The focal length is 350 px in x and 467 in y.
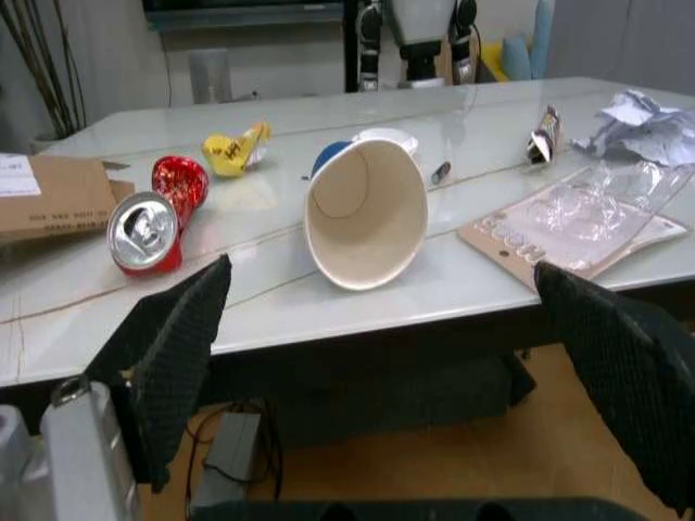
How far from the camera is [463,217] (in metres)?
0.359

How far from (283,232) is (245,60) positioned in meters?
2.330

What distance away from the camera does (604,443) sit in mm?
1106

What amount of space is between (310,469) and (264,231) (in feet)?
2.867

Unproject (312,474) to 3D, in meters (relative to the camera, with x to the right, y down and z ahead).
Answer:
(-0.100, 0.486, 1.054)

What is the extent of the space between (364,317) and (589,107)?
712 mm

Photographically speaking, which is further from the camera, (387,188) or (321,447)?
(321,447)

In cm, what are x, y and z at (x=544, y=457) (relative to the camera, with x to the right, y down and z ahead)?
(61.8, 46.0, 108.0)

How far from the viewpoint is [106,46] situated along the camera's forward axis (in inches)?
87.34

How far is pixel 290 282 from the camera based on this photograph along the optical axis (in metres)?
0.283

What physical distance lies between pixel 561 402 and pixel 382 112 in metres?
1.039

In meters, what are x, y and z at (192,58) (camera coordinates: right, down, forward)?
(-0.810, -0.803, 1.854)

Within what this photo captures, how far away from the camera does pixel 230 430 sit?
3.692 feet

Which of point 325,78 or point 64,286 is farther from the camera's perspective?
point 325,78

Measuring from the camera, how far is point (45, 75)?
2021 millimetres

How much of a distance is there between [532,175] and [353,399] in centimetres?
81.1

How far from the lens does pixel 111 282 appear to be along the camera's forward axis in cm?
29.2

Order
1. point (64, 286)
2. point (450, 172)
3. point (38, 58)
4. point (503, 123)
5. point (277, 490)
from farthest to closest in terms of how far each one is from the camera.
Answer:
point (38, 58), point (277, 490), point (503, 123), point (450, 172), point (64, 286)

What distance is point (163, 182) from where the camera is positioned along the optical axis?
34.7 centimetres

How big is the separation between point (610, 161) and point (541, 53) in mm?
2365

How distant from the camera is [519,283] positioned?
269mm

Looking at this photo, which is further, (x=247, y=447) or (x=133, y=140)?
(x=247, y=447)

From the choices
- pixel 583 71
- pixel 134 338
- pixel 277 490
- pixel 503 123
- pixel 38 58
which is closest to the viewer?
pixel 134 338
